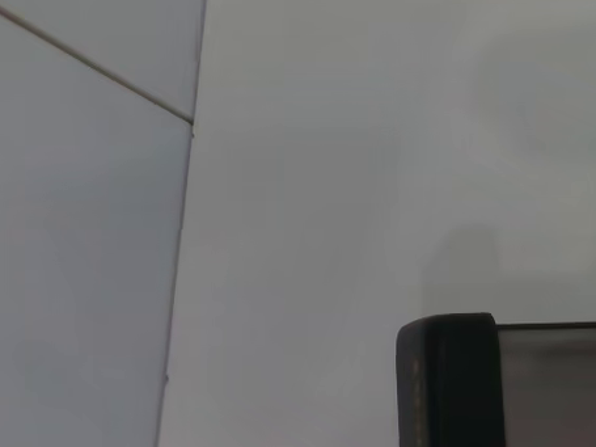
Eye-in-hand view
Query: What's the length of the vector from the surface at (210, 258) to the surface at (20, 92) in millimetres? Digits only.
Result: 129
Query: camera to the surface at (210, 258) distance pls
(Unit: millimetres) Digits only.
Result: 418
Query: Report the depth value at the surface at (220, 193). (Unit: millimetres) Digits only.
Result: 428
Query: Length of the straight line joining the surface at (68, 110) and the surface at (254, 26) in millimetres? Digits only.
Result: 130
Query: How far does the camera sit from the surface at (20, 92) in millimetres? Digits only.
Result: 345
Query: Give me the range from the camera to the surface at (74, 223). (Unit: millimetres) Digits only.
Result: 364
Query: What distance separates the surface at (74, 223) from the surface at (295, 372) in millimetres? Digits only.
Result: 123
